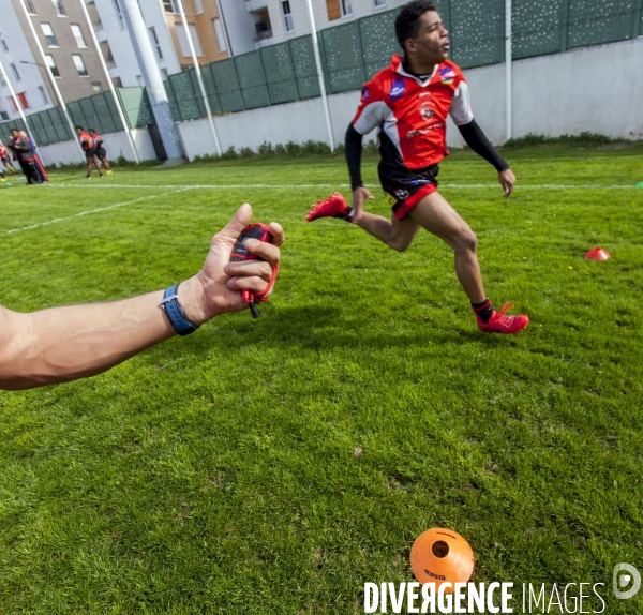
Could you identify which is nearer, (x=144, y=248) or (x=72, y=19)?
(x=144, y=248)

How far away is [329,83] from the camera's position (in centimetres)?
1608

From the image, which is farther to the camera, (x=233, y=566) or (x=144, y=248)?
(x=144, y=248)

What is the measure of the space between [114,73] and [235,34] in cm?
1291

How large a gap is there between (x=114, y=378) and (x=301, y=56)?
54.4 feet

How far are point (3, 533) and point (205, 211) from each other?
25.0 feet

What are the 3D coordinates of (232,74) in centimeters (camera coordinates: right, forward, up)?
(-403, 1911, 1050)

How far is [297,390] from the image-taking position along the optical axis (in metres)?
3.10

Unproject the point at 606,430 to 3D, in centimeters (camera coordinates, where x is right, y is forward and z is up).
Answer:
(162, 242, -70)

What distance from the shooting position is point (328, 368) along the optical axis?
3293mm

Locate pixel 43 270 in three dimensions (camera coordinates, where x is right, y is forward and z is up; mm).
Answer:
(-4377, 6680, 582)

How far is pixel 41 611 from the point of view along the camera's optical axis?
1931 millimetres

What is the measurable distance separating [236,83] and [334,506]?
20678mm

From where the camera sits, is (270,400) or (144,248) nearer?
(270,400)

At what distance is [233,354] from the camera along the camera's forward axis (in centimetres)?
370

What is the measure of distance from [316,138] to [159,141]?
41.9 feet

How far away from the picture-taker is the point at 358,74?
15211 millimetres

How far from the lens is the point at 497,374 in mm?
2973

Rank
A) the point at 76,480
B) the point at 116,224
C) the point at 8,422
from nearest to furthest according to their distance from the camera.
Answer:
1. the point at 76,480
2. the point at 8,422
3. the point at 116,224

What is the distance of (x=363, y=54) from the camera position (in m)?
14.8

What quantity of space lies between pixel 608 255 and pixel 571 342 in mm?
1850

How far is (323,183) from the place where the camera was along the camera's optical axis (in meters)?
10.6

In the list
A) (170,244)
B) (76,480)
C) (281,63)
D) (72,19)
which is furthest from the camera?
(72,19)
